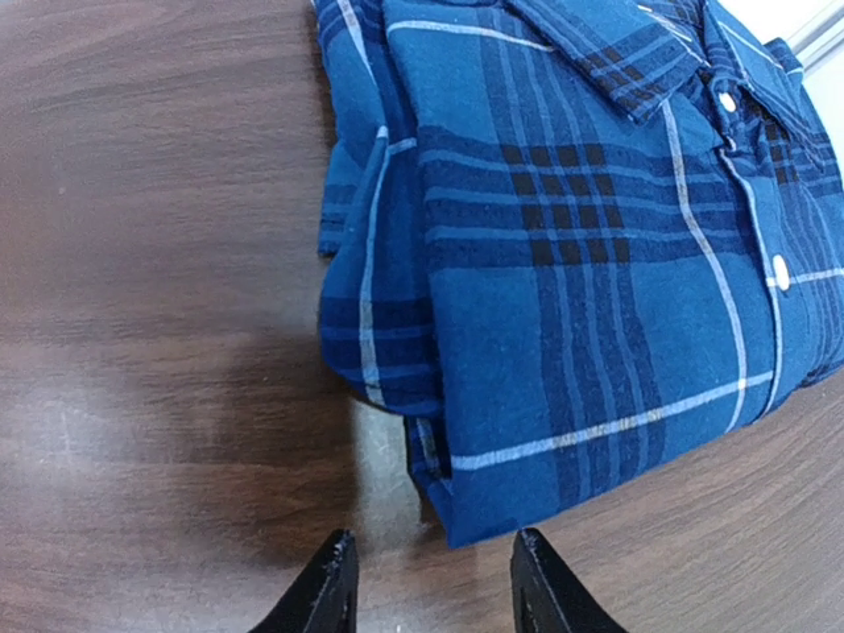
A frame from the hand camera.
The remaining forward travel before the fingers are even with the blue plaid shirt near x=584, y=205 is 6 centimeters.
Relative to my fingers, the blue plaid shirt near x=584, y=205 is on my right.
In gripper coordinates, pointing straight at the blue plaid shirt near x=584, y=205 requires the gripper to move up.
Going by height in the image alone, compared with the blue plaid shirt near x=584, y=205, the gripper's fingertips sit lower.
